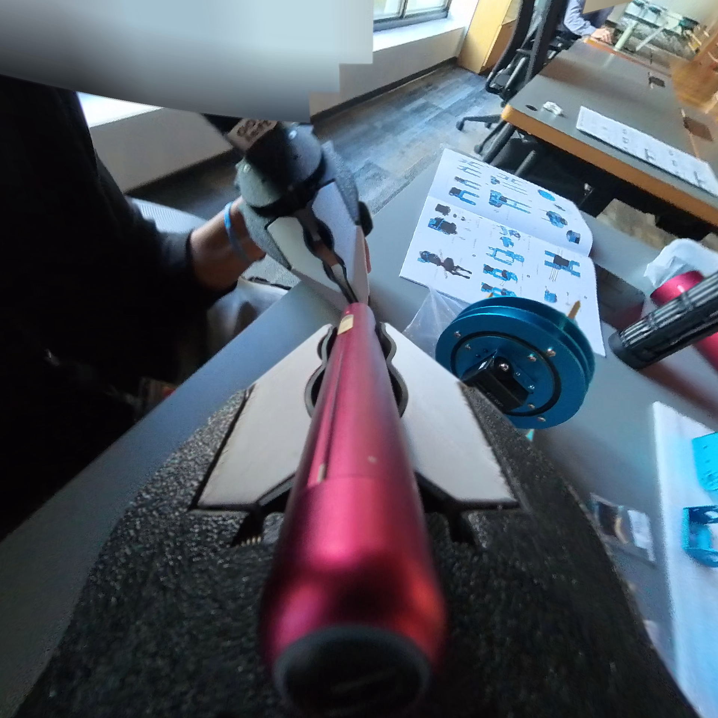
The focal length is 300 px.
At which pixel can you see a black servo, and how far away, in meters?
(498, 384), 0.231 meters

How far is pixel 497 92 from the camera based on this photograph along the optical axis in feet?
7.54

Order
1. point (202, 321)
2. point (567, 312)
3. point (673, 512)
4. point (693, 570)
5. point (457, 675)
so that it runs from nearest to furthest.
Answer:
point (457, 675) < point (693, 570) < point (673, 512) < point (567, 312) < point (202, 321)

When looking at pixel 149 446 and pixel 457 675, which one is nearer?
pixel 457 675

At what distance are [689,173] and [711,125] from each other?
82.3 cm

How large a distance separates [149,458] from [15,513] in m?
0.15

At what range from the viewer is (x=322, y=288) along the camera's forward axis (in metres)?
0.22

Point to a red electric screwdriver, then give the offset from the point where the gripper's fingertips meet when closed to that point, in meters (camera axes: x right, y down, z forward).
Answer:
(349, 466), offset (-0.001, 0.031, -0.108)

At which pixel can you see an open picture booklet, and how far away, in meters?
(505,241), 0.471 meters

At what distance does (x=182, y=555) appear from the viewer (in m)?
0.05

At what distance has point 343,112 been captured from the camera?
7.710ft

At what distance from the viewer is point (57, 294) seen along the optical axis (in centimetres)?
25.8

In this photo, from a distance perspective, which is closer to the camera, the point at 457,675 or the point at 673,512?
the point at 457,675

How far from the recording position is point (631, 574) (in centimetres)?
25.4

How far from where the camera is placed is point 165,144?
54.04 inches

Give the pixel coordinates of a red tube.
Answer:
[676,283]

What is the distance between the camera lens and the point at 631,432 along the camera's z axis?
0.33 meters

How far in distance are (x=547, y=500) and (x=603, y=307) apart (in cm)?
50.8

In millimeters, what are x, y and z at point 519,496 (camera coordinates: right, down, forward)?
(34, 29, 64)

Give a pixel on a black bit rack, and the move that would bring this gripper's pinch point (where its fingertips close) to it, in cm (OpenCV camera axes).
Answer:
[668, 334], offset (35.7, -1.3, 19.5)

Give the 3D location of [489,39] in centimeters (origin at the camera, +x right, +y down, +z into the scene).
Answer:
(146.8, -358.8, 338.3)

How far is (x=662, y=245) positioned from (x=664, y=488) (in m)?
2.98
